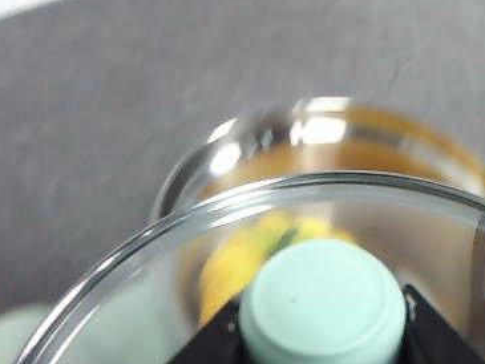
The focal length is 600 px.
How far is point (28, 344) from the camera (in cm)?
14.7
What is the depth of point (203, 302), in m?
0.157
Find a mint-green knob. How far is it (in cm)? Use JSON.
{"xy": [323, 304], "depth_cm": 10.4}
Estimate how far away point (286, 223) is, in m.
0.169
